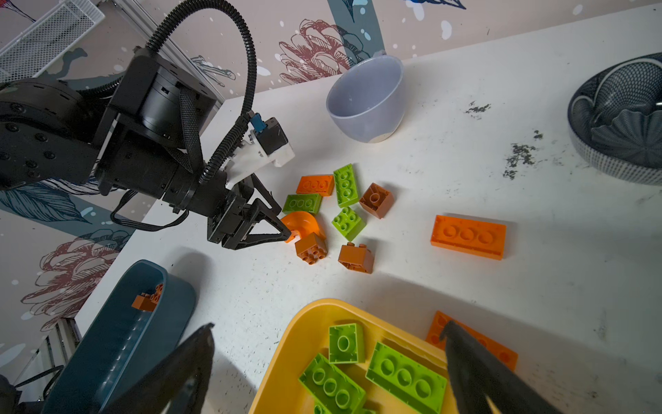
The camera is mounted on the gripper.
How many inches is the green square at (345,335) from the camera along each axis? The axes are x right, y down, z forward; give signed x, y, z.
(0.6, 4.9, 9.2)
